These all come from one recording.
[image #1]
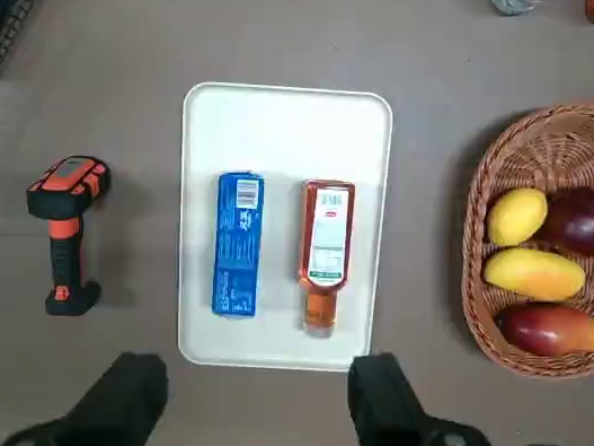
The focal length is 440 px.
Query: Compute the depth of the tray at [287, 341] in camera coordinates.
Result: 61.0 cm.
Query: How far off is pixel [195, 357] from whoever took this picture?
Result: 60.8 cm.
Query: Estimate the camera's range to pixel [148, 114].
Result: 55.3 cm.
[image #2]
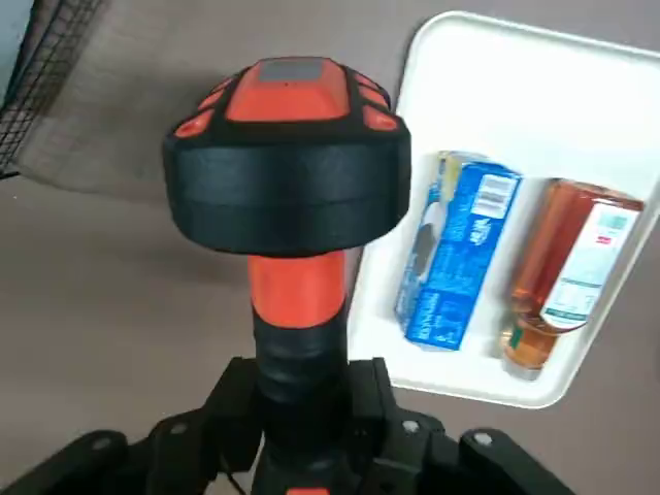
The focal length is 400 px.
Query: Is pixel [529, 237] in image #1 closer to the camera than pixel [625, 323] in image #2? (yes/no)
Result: No.
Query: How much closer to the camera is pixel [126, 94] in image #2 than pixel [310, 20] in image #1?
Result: 18.1 cm.
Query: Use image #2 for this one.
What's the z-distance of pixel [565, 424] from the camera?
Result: 49.0 cm.
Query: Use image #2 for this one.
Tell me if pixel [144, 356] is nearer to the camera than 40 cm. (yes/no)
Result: No.
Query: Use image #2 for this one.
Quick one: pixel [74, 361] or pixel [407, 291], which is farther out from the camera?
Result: Pixel [74, 361].
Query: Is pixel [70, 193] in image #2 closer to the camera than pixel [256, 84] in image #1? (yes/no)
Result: Yes.
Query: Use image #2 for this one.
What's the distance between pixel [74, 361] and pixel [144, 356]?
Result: 9.0 cm.
